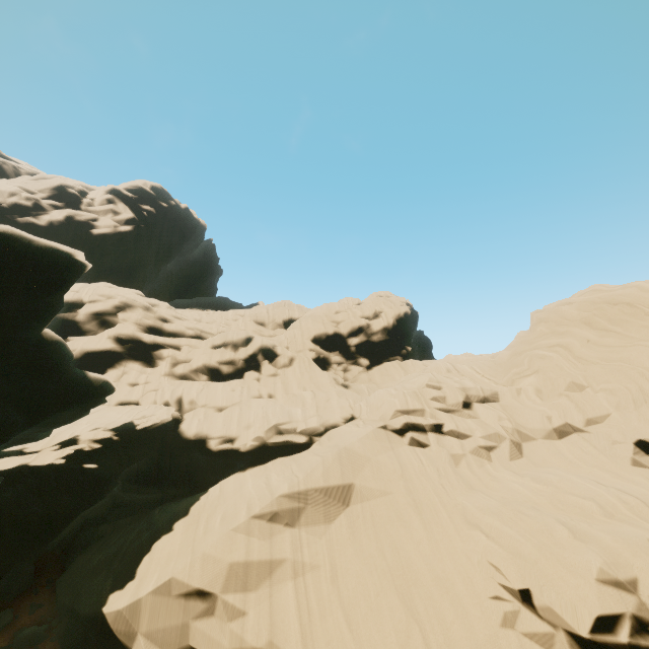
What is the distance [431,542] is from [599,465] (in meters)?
9.12

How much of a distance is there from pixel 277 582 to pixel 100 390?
10650 mm

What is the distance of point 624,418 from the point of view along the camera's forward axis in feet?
52.5

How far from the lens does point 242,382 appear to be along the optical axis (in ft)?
91.8

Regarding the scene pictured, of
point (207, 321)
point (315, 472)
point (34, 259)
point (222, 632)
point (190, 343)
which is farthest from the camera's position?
point (207, 321)

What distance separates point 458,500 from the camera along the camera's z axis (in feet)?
49.8

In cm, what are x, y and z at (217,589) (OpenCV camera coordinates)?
(-437, 1083, 1326)

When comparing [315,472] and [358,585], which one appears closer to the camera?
[358,585]

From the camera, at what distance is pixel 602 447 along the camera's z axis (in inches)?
629

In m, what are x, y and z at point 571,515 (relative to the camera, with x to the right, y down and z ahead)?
(9.71, 7.52, 12.77)

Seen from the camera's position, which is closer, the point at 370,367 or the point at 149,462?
the point at 149,462

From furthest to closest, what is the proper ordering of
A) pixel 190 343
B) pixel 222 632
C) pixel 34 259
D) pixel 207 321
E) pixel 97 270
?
pixel 97 270
pixel 207 321
pixel 190 343
pixel 222 632
pixel 34 259

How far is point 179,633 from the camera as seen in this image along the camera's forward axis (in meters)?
13.2

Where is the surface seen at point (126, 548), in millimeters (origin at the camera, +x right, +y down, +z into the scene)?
(-10844, 12231, 17750)

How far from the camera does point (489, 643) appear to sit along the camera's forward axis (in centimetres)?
1109

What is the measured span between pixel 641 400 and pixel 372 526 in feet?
47.7

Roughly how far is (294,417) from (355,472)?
6.28m

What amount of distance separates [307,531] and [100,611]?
31.0ft

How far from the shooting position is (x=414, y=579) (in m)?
13.0

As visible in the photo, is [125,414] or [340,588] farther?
[125,414]

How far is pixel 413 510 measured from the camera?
49.3 ft

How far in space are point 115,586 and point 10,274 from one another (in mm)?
15333

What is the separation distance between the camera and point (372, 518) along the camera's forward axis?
15.2 m
